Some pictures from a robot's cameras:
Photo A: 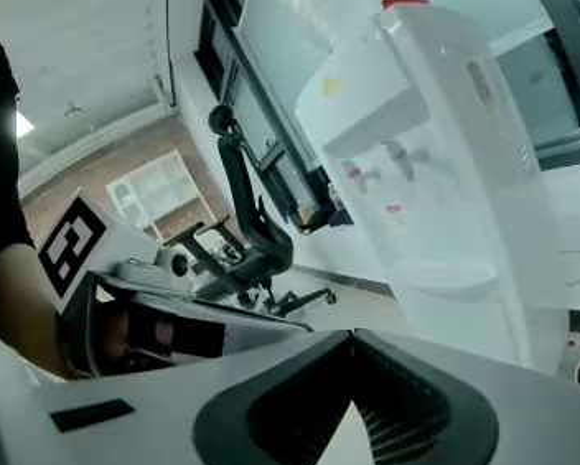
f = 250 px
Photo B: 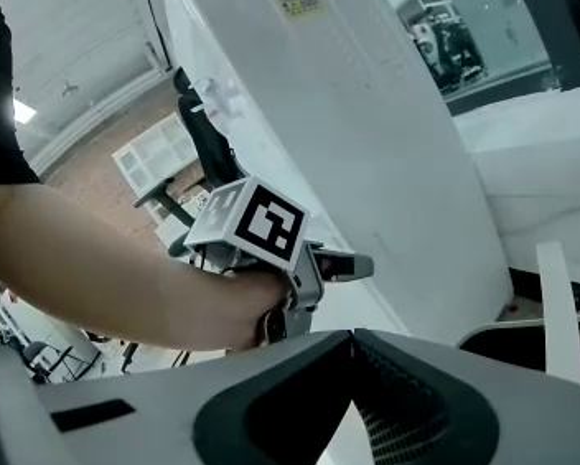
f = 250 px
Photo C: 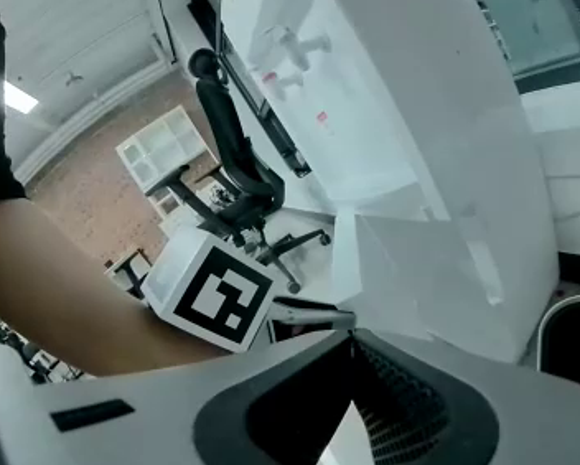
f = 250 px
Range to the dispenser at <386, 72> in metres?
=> 0.19
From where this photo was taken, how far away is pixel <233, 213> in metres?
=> 1.19
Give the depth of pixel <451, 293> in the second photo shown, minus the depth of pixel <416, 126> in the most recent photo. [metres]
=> 0.15
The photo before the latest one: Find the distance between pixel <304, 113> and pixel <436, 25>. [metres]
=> 0.65
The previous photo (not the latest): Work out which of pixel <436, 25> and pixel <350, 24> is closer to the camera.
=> pixel <350, 24>
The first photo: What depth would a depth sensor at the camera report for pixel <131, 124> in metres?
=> 3.04
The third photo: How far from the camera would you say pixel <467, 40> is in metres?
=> 0.21
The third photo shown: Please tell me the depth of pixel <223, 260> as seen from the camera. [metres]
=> 0.17
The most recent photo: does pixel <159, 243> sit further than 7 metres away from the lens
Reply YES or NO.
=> NO.
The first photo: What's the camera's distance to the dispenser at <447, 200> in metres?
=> 0.31
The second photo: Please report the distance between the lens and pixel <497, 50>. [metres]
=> 0.39
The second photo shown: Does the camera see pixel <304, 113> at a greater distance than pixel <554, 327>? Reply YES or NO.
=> YES.
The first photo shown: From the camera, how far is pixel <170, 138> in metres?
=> 3.31
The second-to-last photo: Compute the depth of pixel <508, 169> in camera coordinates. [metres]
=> 0.29
